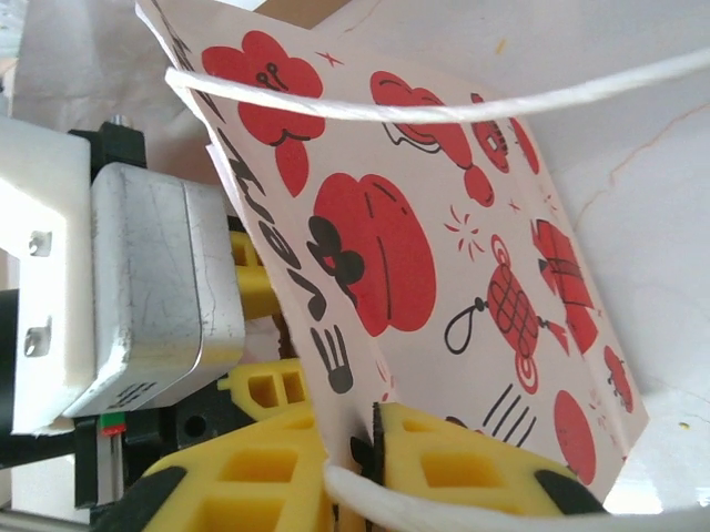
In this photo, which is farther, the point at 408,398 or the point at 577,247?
the point at 577,247

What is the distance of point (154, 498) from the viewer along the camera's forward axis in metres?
0.056

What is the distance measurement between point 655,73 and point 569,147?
0.064m

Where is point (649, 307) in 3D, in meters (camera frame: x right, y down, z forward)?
(0.185, 0.026, 0.270)

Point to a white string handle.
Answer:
(444,109)

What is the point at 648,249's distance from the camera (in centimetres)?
27.2

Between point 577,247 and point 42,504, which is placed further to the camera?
point 42,504

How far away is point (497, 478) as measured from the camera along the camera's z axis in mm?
63

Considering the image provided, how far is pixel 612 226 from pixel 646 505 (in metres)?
0.175

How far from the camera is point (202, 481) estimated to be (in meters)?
0.060

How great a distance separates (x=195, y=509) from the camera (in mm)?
55

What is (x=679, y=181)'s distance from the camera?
0.872ft

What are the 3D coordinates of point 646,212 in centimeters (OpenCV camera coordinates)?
(18.6, -3.4, 27.3)

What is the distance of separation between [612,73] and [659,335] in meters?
0.172

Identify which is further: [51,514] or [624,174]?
[51,514]

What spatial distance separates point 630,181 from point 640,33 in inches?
3.80

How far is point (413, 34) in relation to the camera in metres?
0.361

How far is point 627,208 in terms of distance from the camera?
27.9 cm
